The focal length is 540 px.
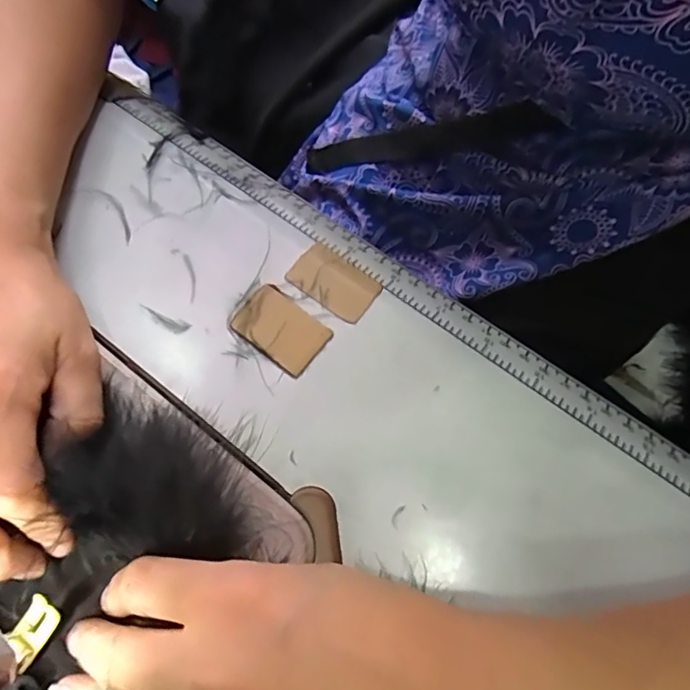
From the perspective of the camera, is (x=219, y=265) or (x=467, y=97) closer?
(x=219, y=265)

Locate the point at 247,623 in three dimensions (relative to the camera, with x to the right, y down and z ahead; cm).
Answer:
(-2.7, 7.8, 15.3)

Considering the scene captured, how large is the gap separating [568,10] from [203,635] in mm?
285

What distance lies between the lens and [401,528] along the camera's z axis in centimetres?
20.9

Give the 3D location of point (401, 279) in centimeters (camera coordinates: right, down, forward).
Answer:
(2.6, -3.0, 25.2)

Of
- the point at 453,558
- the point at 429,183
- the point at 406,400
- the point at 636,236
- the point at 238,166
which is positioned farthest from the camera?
the point at 429,183

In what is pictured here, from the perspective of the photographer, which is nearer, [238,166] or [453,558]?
[453,558]

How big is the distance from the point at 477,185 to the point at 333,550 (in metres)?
0.336

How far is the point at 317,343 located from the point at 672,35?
198mm

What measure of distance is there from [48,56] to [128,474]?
189 millimetres

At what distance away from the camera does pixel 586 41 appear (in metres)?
0.259

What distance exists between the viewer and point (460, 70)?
42.3 centimetres

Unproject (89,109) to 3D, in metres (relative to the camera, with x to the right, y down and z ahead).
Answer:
(-0.126, -0.116, 0.268)

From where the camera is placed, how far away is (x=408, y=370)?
0.756 ft

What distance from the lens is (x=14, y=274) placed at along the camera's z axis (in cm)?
21.2

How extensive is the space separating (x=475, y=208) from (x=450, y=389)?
24.9cm

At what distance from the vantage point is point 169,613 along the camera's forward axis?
0.161 meters

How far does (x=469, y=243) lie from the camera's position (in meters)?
0.453

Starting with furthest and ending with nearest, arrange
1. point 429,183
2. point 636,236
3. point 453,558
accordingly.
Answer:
1. point 429,183
2. point 636,236
3. point 453,558

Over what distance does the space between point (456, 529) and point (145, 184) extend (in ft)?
0.683

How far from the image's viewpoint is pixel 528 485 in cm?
20.9

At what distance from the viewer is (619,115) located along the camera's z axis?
0.958ft

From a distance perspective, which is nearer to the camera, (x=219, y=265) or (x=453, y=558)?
(x=453, y=558)
